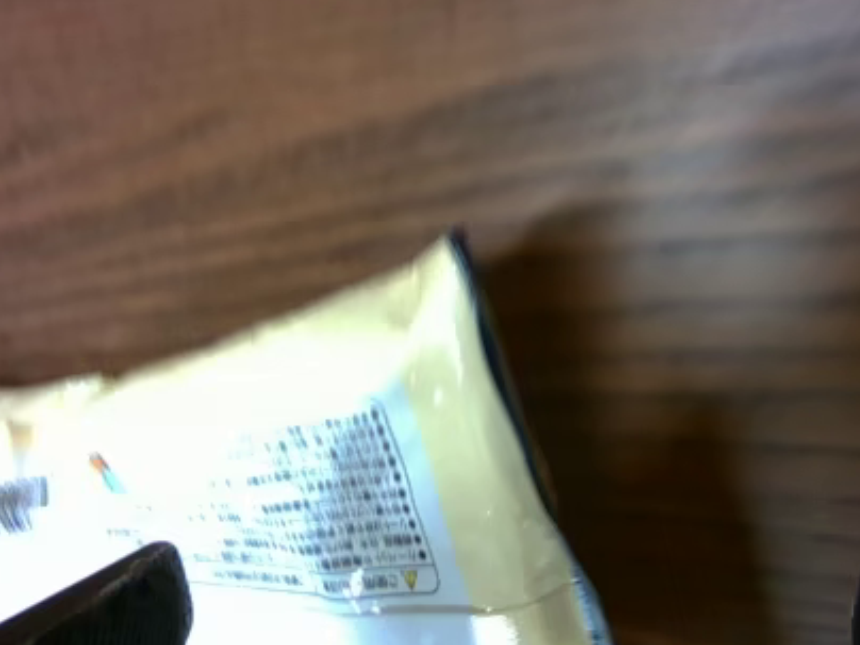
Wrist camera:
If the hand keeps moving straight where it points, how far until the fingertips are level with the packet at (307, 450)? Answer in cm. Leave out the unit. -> 4.0
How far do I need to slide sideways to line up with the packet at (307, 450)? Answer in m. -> left: 0.041
